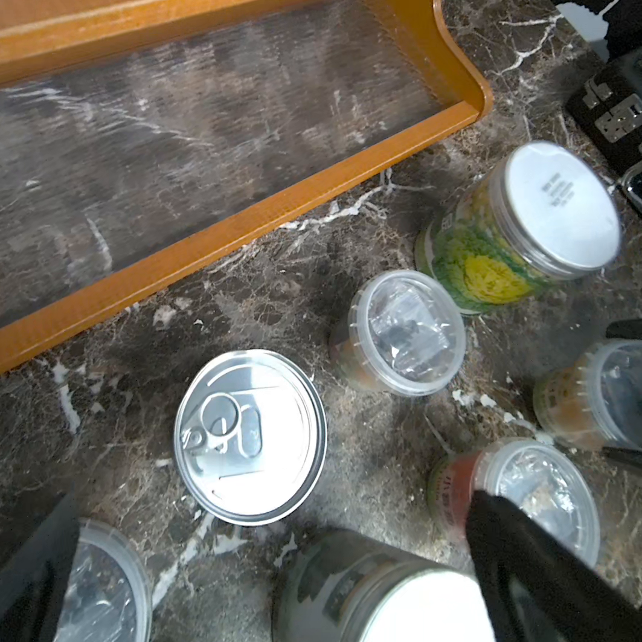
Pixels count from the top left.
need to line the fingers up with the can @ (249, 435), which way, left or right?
left

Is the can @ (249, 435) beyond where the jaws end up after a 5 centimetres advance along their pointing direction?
yes

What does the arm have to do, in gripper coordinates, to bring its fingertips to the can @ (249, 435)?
left: 1.2 centimetres, down: 6.2 centimetres, forward: 8.3 centimetres

